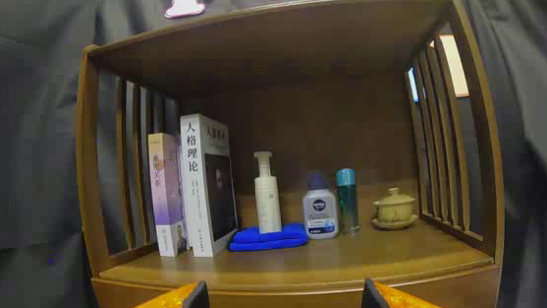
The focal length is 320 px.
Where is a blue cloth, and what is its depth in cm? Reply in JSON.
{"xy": [250, 240], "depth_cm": 55.0}
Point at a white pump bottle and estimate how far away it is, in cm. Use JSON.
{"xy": [264, 183], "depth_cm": 62.9}
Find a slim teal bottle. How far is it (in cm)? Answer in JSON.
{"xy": [347, 191], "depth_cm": 61.2}
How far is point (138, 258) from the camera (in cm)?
50.3
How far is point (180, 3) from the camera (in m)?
1.28
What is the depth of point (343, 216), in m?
0.62
